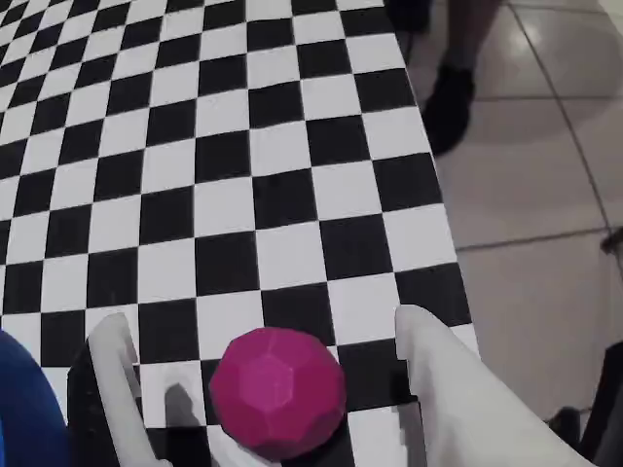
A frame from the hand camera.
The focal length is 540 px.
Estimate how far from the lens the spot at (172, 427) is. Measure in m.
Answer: Somewhere near 0.137 meters.
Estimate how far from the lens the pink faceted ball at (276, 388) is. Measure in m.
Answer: Somewhere near 0.113 meters.
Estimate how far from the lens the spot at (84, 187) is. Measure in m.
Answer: Somewhere near 0.174 meters.
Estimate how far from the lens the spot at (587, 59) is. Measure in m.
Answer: Somewhere near 1.019 meters.
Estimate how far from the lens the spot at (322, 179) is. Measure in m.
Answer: Somewhere near 0.175 meters.
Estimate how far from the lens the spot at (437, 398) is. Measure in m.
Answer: Somewhere near 0.087 meters.
